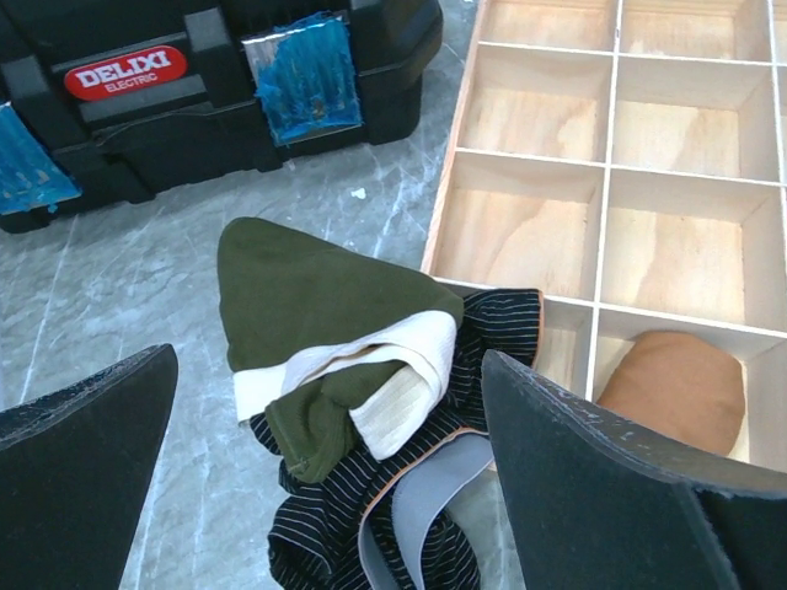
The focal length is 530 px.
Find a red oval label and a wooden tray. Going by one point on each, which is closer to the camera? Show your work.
Red oval label: at (145, 68), depth ≈ 34.4 cm
Wooden tray: at (663, 117), depth ≈ 44.3 cm
Depths: 34.4 < 44.3
Answer: red oval label
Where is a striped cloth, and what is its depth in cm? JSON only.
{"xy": [312, 537], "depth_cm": 26.7}
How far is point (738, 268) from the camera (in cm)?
38.1
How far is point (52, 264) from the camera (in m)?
0.46
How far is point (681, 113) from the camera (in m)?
0.44
